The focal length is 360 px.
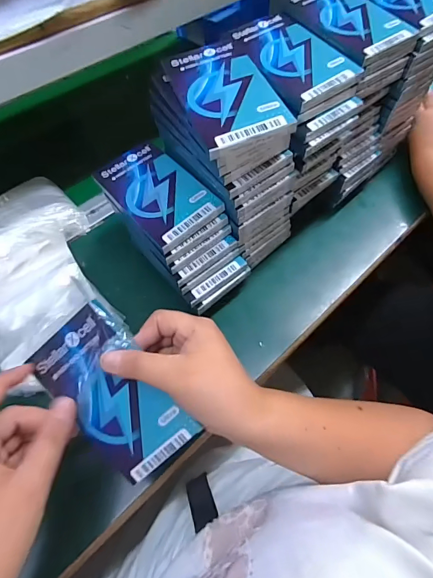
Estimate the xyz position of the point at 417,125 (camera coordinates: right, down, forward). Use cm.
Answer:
(28.3, -23.1, 47.7)

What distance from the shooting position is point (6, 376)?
28.7cm

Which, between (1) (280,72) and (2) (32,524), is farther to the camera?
(1) (280,72)

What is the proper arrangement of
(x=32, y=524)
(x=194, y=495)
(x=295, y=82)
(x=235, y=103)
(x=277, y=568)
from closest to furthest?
(x=277, y=568) → (x=32, y=524) → (x=235, y=103) → (x=295, y=82) → (x=194, y=495)

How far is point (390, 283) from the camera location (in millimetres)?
678

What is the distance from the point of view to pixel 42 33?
326 millimetres

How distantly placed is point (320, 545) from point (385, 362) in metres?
0.54

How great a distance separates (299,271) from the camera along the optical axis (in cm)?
45.2

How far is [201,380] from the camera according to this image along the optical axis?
27.7 centimetres

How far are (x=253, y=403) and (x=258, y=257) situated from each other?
0.664ft

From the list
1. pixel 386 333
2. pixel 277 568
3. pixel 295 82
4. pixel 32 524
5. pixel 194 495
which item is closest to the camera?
pixel 277 568

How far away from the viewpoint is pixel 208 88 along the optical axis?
0.30 m

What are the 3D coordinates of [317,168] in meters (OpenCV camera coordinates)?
(0.119, -0.142, 0.408)

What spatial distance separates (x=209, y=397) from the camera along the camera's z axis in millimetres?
275

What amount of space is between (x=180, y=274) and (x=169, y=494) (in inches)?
10.32

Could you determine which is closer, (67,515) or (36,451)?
(36,451)

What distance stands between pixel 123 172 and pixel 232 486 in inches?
13.71

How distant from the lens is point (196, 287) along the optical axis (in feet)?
1.26

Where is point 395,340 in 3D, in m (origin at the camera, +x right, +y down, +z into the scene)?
(0.336, 0.093, 0.686)

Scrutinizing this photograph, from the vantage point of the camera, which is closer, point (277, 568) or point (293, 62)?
point (277, 568)

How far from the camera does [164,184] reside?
1.210 ft

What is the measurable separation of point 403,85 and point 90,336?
16.62 inches

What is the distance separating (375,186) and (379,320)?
0.956 feet
